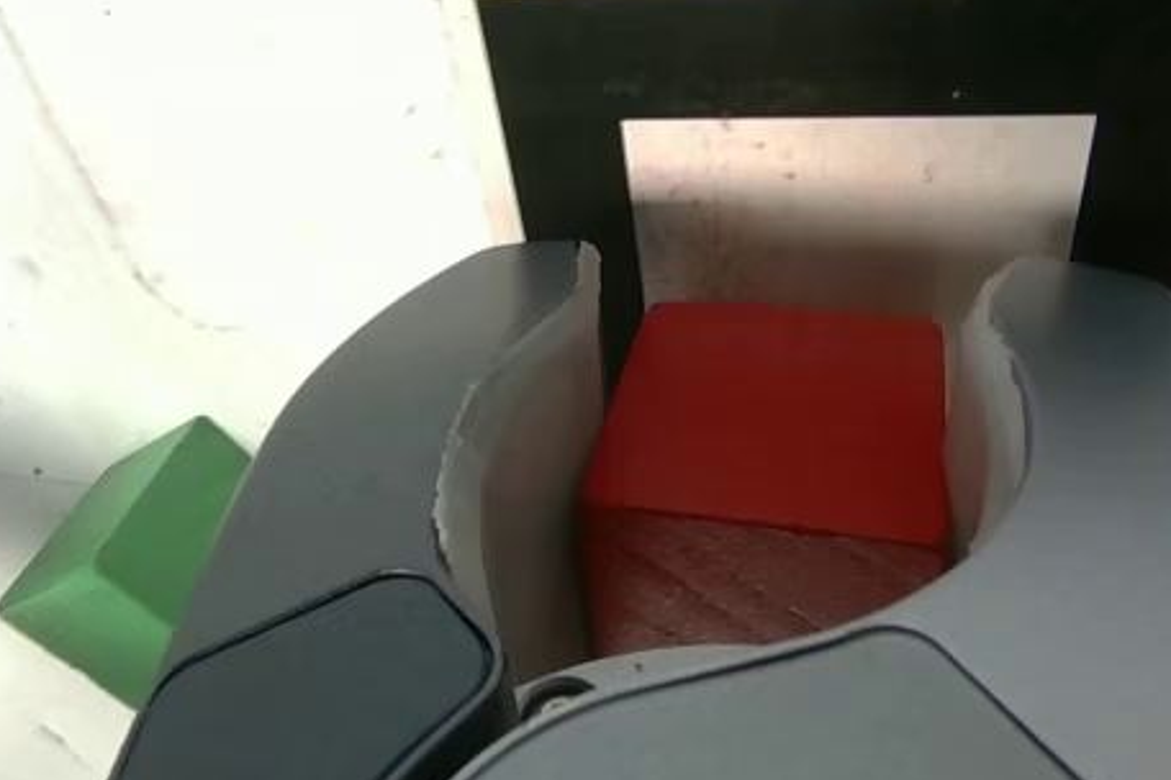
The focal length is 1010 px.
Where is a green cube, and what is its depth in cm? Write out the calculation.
Position in the image: (129, 550)
Endpoints: (64, 663), (222, 432)
Span in pixels = √((222 - 64)² + (663 - 432)²) = 280 px
Physical span ≈ 5.5 cm
Depth = focal length · physical span / span in pixels = 1010 · 5.5 / 280 = 19.8 cm
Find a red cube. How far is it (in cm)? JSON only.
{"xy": [771, 460], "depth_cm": 11.4}
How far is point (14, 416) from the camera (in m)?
0.224
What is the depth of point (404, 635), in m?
0.070
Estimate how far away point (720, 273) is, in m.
0.153
